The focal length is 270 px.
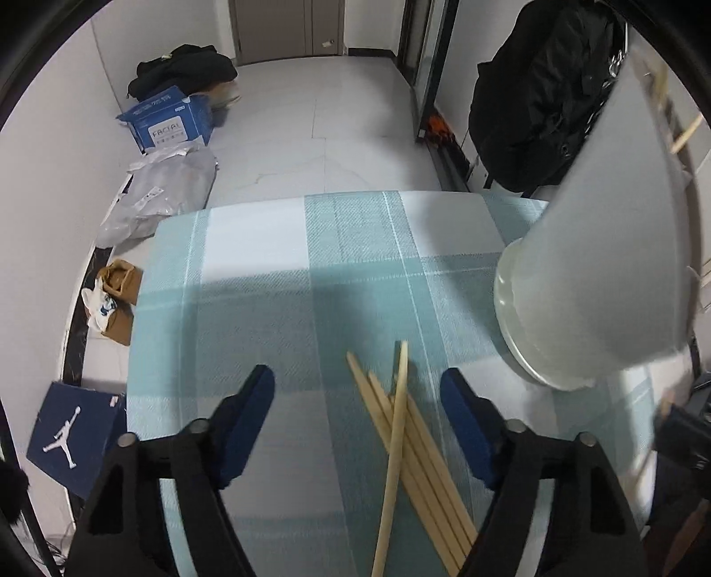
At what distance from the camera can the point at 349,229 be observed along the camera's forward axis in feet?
0.59

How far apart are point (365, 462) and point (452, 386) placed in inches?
2.63

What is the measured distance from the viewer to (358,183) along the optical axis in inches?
31.32

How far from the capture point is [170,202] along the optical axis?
1.878 feet

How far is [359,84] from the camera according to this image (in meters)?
1.18

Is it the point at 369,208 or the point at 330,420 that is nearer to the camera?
the point at 330,420

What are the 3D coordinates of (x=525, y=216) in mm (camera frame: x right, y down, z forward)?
(152, -77, 200)

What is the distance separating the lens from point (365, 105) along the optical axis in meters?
1.04

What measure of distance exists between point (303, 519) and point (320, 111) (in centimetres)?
133.3

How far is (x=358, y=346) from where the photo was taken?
0.15m

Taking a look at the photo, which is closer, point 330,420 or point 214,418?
point 214,418

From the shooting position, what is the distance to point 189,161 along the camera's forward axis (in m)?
0.68

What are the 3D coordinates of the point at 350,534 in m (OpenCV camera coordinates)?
(-0.002, 0.123, 0.107)

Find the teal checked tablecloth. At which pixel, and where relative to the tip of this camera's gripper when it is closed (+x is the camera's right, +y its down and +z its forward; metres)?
(310, 289), offset (-0.026, -0.043, 0.032)

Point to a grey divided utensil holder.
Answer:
[599,275]

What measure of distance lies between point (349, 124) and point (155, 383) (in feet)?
3.75

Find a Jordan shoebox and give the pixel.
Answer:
(71, 439)

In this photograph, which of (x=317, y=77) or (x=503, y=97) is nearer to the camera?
(x=503, y=97)

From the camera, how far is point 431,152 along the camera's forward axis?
87.6 cm

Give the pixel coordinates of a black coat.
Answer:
(538, 97)

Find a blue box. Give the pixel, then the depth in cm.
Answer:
(166, 119), 67.3 cm

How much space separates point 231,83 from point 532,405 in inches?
64.78
